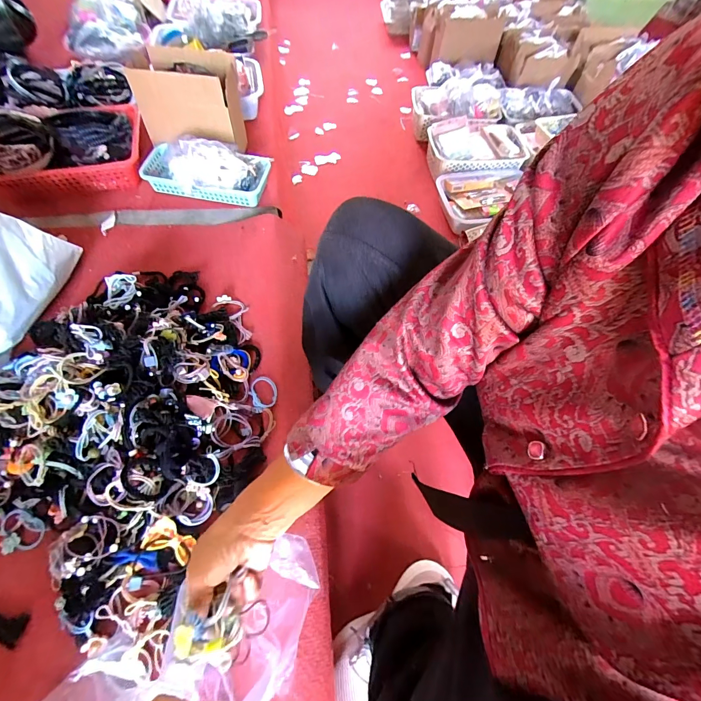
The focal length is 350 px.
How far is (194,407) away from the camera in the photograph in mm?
505

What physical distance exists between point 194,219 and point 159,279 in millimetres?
172

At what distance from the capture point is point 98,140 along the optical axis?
0.724 meters

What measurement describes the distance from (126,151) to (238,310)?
0.482 metres

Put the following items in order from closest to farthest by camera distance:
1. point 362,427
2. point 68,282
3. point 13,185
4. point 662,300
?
point 662,300, point 362,427, point 68,282, point 13,185

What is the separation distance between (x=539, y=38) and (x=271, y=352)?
6.101 ft

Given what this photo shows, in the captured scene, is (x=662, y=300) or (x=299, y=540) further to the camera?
(x=299, y=540)

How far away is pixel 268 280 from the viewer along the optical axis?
673 millimetres

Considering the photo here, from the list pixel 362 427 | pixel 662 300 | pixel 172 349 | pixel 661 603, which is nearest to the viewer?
pixel 662 300

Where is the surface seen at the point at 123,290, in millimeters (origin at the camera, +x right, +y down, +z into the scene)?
(-370, -99, 562)

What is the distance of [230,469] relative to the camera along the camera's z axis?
0.493 meters

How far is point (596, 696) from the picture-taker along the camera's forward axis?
226mm

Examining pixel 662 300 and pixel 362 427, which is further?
pixel 362 427

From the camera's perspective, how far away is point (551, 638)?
24.6cm

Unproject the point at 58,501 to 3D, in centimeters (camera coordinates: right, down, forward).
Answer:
(-37.4, 19.2, 44.8)

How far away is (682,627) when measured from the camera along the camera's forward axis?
164mm

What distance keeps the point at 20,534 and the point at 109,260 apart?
1.575 feet

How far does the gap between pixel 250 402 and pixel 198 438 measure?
3.56 inches

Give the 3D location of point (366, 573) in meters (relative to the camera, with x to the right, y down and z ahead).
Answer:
(0.027, 0.372, 0.595)

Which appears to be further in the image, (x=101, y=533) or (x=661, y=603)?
(x=101, y=533)

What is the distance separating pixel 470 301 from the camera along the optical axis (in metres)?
0.229

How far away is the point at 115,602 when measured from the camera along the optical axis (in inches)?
17.07

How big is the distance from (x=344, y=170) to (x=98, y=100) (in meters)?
0.687
